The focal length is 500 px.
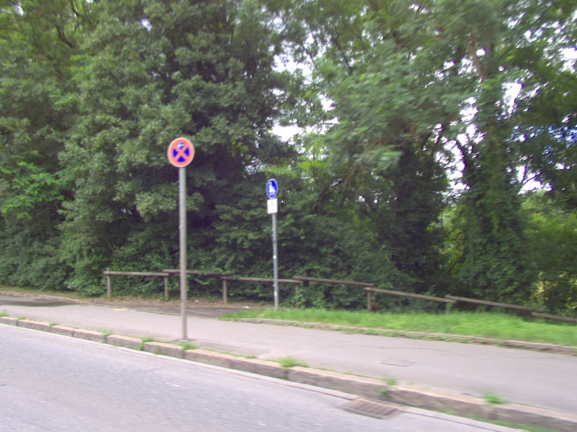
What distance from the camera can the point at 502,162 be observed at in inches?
469

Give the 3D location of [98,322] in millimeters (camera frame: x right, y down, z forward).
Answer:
(-4127, 2227, 10467)

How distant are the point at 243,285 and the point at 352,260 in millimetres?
3527

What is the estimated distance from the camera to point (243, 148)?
44.0ft

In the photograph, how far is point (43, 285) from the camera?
1627 centimetres

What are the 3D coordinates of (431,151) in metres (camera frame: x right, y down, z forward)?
(5.48, -2.40, 19.96)

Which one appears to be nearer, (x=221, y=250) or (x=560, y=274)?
(x=221, y=250)

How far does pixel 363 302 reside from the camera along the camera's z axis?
46.8ft

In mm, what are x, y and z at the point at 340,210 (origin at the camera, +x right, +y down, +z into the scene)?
(2796, -255, 27800)

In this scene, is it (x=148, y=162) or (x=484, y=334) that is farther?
(x=148, y=162)

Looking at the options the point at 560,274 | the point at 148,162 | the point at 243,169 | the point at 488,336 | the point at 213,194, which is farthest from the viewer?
the point at 560,274

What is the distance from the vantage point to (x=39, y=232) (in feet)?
54.0

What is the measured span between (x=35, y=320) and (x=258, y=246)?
19.7 feet

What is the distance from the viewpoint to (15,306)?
1431 cm

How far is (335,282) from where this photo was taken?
14.3 metres

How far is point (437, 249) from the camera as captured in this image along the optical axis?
2043 cm

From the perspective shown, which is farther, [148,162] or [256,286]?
[256,286]

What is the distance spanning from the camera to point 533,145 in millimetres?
17732

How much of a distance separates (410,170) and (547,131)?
511 centimetres

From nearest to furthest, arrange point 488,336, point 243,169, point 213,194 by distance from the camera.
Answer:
point 488,336, point 213,194, point 243,169

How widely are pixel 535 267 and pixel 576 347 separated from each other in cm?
849

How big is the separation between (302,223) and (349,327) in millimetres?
5899

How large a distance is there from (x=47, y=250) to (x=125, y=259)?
3.33 metres
